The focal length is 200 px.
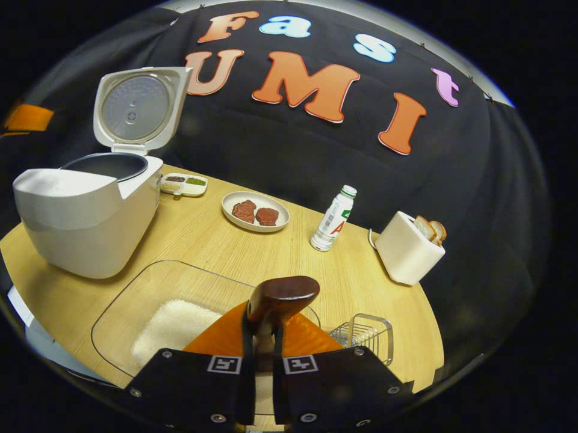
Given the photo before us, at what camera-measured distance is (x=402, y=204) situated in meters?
0.766

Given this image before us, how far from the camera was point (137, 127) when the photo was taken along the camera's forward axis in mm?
260

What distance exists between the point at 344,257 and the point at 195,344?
475 mm

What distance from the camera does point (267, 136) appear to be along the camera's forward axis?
27.16 inches

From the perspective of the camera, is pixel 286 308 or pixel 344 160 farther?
pixel 344 160

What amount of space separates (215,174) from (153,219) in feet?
1.540

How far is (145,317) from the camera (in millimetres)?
169

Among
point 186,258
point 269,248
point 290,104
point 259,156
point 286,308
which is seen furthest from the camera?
point 259,156

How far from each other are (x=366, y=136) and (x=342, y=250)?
1.636 feet

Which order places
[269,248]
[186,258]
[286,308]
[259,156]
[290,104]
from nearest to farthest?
[286,308] → [186,258] → [269,248] → [290,104] → [259,156]

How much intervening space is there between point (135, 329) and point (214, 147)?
2.556 feet

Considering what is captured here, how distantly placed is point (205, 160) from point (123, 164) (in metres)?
0.509

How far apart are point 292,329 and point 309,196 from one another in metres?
0.728

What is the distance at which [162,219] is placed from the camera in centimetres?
38.8

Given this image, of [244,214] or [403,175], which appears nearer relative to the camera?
[244,214]

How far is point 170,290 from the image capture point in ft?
0.760

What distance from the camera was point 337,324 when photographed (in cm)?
28.6

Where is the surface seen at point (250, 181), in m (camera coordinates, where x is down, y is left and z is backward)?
(-0.169, 0.158, -0.791)

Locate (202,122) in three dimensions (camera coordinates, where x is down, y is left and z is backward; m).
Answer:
(-0.456, 0.347, -0.669)

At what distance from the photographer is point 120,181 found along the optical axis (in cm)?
20.2

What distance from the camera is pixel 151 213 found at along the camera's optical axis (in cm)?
29.5

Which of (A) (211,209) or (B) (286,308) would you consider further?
(A) (211,209)

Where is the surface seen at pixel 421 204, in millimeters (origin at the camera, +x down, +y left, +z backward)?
(-68, -626, -753)
